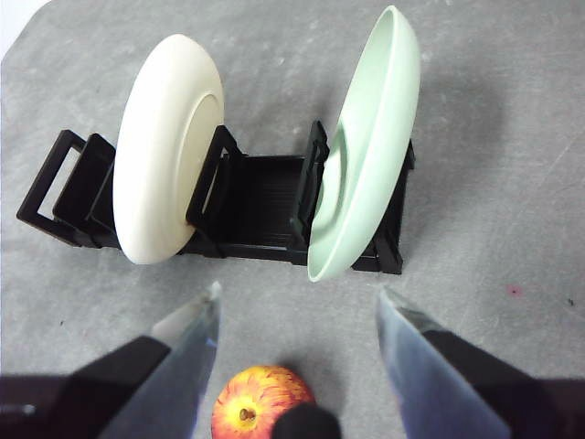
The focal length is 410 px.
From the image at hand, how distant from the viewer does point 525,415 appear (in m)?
0.062

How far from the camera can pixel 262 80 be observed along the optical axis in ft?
1.701

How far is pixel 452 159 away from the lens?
0.376 m

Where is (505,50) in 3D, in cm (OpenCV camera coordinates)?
(20.3, -16.5, 40.8)

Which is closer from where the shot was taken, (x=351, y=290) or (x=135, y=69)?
(x=351, y=290)

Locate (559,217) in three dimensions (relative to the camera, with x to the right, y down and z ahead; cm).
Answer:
(20.2, -0.1, 32.2)

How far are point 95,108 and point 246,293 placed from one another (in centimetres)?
41.6

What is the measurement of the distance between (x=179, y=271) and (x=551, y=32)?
0.438 meters

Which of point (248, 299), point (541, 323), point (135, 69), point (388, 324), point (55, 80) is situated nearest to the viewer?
point (388, 324)

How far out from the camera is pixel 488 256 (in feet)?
1.076

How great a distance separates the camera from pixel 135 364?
0.082m

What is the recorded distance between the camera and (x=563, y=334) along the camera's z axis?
28.7cm

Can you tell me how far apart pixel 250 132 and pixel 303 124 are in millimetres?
65

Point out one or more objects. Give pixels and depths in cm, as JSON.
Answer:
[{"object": "apple", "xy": [260, 402], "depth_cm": 27.7}]

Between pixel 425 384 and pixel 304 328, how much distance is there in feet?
0.882

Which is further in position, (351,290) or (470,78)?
(470,78)

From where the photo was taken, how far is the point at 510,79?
392 millimetres

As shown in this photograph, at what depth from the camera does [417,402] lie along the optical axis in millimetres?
99
